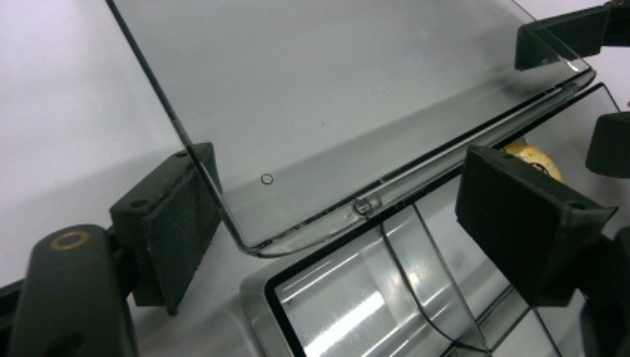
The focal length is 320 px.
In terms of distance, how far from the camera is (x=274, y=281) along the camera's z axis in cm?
6.6

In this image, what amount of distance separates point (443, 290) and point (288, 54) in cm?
12.0

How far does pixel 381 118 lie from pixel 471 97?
0.221 feet

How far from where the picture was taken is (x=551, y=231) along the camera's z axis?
0.185 ft

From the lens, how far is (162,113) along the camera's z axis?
11.2cm

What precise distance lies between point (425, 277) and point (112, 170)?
0.403 feet

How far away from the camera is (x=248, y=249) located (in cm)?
7.0

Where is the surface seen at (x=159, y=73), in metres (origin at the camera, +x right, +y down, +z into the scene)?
(-0.056, -0.038, 0.115)

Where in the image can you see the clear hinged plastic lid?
(349, 97)

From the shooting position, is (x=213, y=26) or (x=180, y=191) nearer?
(x=180, y=191)

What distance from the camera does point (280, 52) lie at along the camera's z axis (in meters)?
0.138

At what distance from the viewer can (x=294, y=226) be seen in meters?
0.073

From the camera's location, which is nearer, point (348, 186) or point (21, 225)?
point (21, 225)

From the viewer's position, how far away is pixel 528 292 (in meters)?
0.063

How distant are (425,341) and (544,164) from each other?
0.110 meters

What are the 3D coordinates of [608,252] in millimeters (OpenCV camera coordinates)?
(49, 12, 54)

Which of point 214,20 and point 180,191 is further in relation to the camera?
point 214,20

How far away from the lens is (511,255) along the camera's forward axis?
67mm
